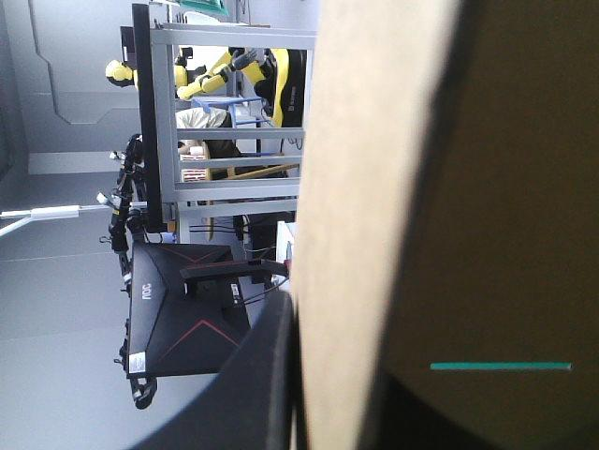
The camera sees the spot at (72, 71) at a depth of 4.6 metres.
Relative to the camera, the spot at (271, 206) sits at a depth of 2.2 metres.
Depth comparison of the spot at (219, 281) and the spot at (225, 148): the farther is the spot at (225, 148).
